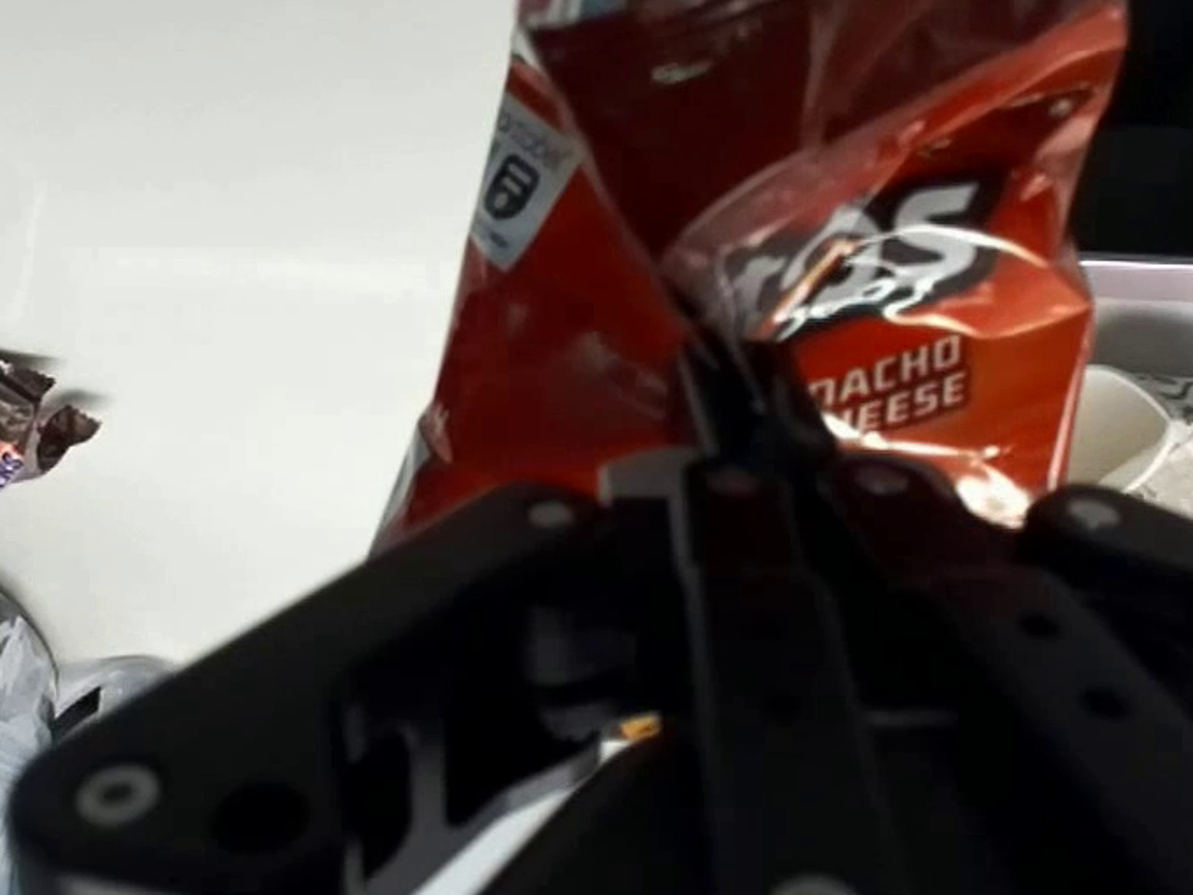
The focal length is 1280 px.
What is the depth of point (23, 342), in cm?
38.4
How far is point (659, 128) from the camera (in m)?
0.15
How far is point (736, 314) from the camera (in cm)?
15.2
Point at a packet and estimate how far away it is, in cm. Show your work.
Pixel: (903, 184)
Opposite edges: (496, 123), (1076, 192)
Size in the image = sqrt((1076 - 496)**2 + (192 - 123)**2) = 584 px
Physical size ~ 6.9 cm
Distance = focal length * physical size / size in the image = 1280 * 6.9 / 584 = 15.1 cm
